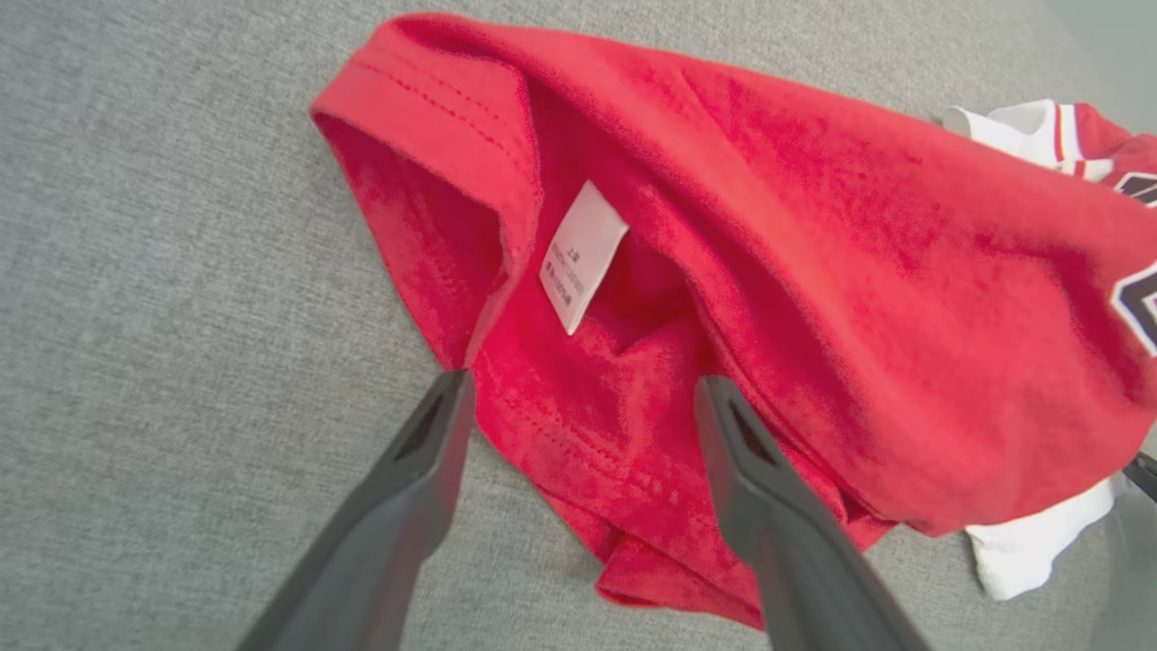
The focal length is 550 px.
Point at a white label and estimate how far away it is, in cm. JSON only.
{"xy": [579, 257], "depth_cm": 12.8}
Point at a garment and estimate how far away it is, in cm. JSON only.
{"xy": [798, 257], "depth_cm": 11.7}
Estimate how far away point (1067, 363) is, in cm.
14.3
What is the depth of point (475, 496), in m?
0.143
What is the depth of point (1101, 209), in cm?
13.0
